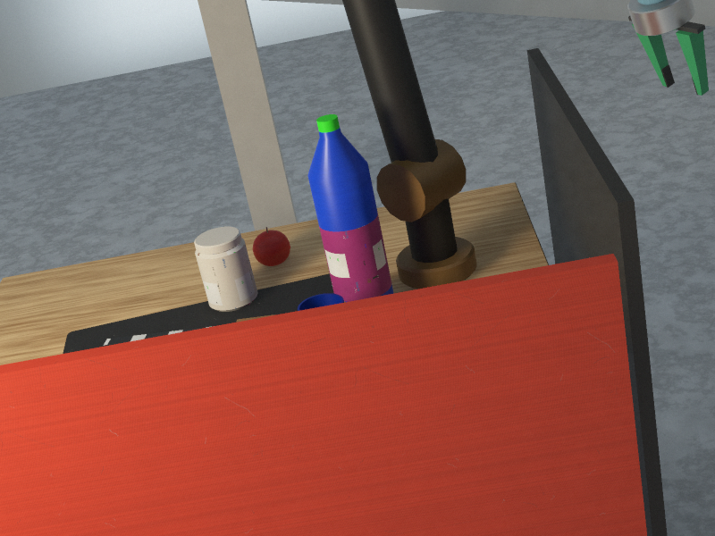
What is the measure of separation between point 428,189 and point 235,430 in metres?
0.59

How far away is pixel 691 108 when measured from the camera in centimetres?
423.5

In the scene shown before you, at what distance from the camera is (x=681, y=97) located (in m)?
4.35

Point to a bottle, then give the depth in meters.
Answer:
(348, 216), 1.690 meters

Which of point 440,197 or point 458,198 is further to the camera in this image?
point 458,198

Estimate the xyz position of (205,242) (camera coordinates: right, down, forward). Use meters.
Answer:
(-0.238, -0.040, 1.860)

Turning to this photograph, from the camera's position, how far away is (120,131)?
532.5cm

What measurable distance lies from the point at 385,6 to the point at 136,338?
63.3 centimetres

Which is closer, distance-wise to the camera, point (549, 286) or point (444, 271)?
point (549, 286)

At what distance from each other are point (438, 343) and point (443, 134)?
3278 millimetres

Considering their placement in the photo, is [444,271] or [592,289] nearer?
[592,289]

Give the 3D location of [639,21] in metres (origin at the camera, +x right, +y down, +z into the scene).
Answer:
(0.326, -0.284, 1.376)

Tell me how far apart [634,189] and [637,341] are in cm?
228.0

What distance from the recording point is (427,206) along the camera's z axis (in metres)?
1.76

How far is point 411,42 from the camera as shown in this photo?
5.74 meters

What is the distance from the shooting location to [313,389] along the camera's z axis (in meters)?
1.29

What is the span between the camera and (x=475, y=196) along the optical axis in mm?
2124

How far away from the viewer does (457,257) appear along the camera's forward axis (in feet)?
6.01
